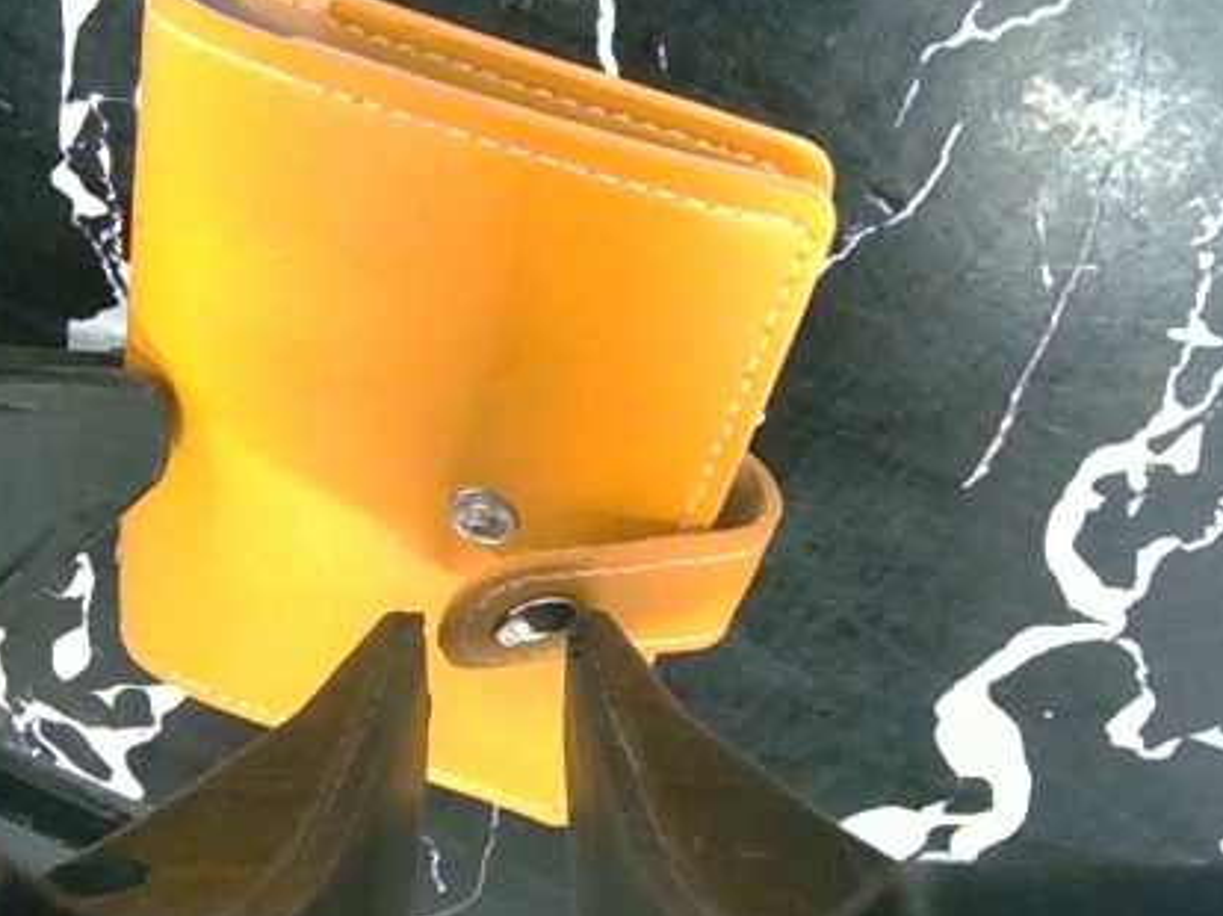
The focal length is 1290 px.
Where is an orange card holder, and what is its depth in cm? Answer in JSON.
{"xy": [474, 249], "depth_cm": 13.3}
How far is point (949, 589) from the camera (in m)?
0.172
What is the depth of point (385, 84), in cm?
12.5
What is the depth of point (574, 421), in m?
0.143
